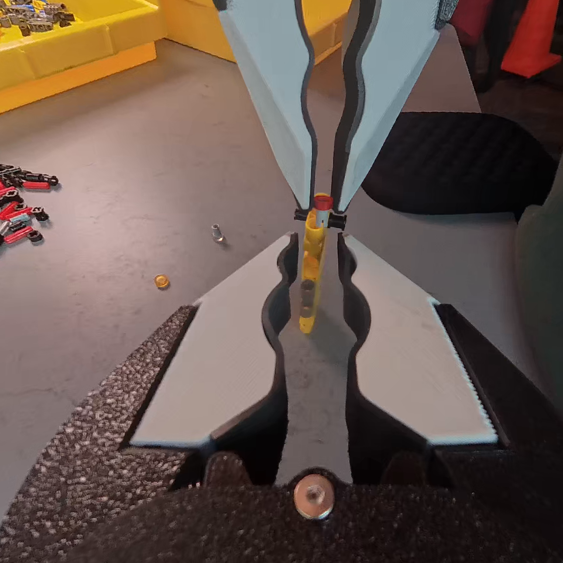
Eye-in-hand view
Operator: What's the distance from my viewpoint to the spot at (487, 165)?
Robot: 27.5 cm
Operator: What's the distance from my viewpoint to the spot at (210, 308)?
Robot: 9.8 cm
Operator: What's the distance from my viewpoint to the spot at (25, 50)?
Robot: 30.7 cm
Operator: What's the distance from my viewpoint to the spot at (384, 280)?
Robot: 10.3 cm
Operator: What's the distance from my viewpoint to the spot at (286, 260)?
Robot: 12.1 cm
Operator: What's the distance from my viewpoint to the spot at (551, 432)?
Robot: 6.0 cm
